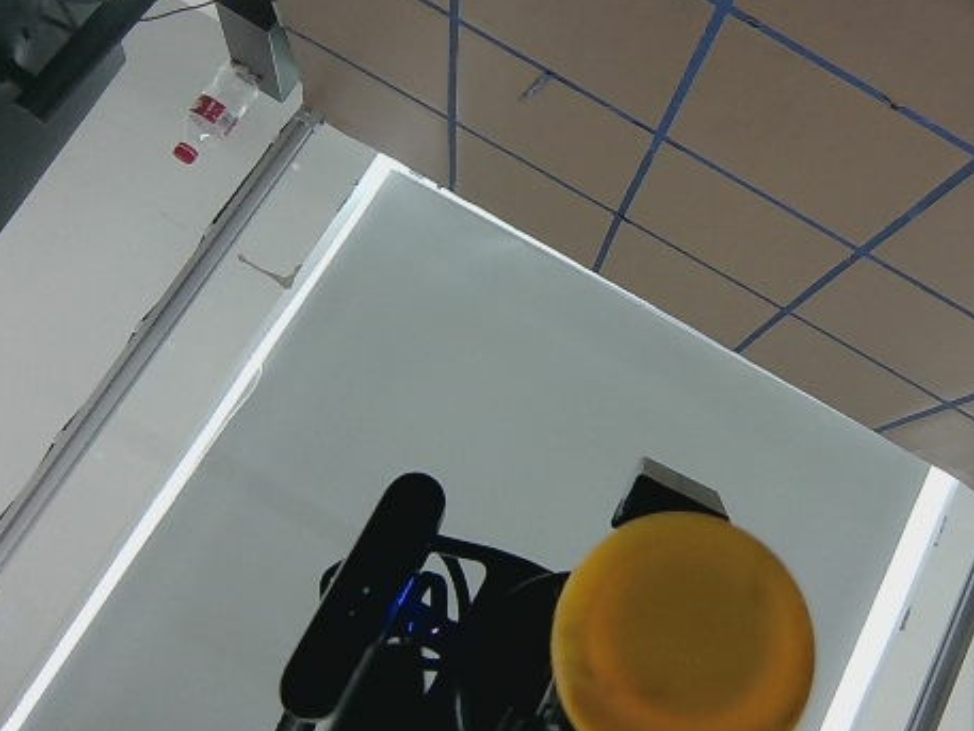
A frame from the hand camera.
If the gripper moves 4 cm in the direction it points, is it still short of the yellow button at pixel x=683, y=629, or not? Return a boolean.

false

